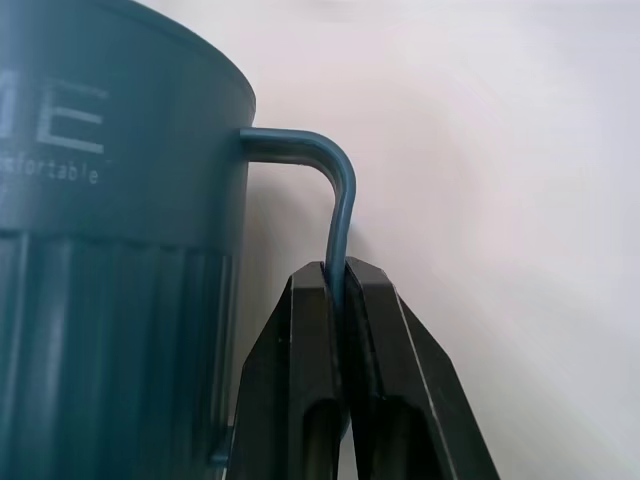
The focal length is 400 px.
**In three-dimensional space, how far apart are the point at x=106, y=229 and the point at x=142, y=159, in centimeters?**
1.4 centimeters

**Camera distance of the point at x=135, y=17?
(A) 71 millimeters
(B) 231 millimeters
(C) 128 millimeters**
A

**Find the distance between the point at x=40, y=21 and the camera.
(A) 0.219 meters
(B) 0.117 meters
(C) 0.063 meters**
C

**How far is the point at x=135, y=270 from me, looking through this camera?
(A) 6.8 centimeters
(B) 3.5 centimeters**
A

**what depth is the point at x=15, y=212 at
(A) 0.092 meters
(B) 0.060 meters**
B

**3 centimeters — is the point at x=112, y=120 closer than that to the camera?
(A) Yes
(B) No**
B

